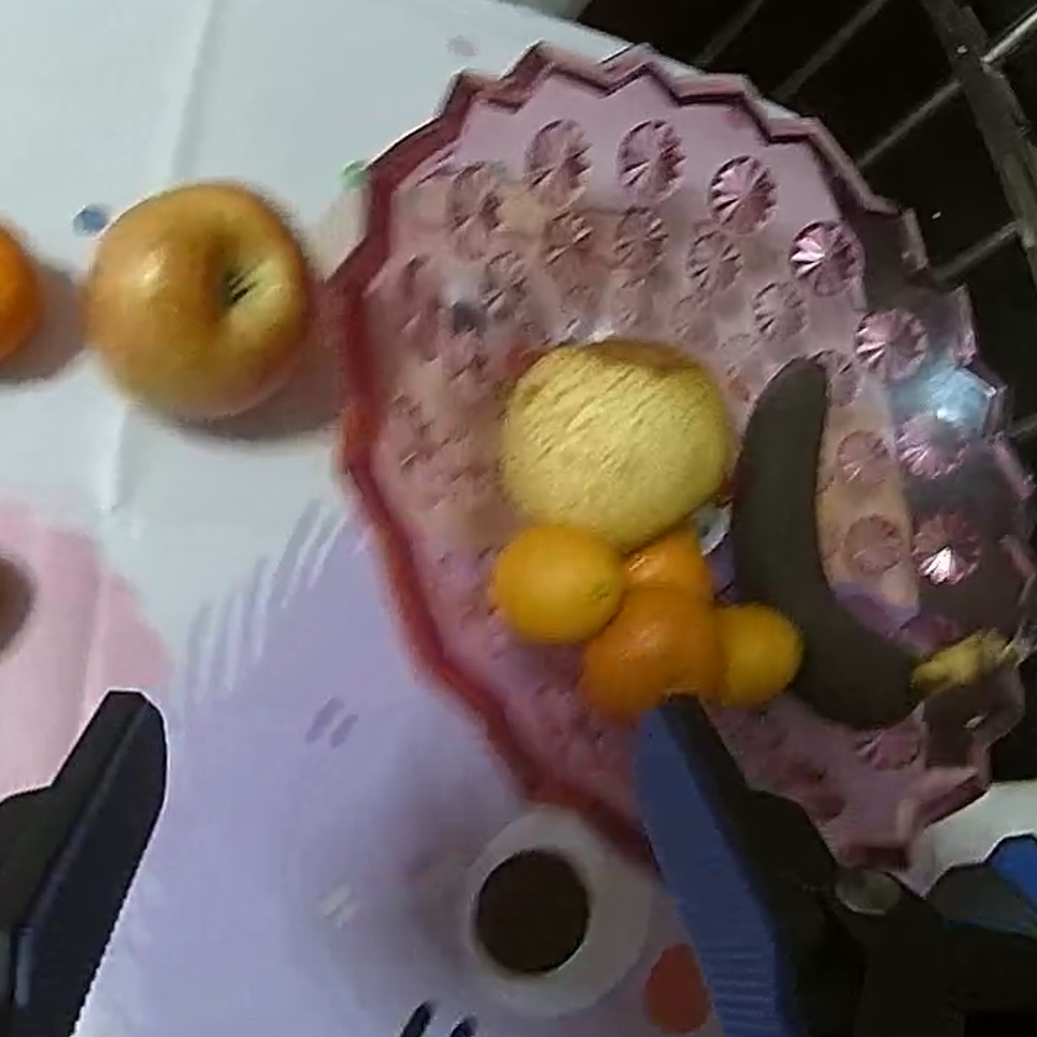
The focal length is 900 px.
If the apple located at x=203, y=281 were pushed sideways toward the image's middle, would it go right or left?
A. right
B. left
A
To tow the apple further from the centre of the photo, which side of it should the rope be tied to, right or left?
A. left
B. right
A
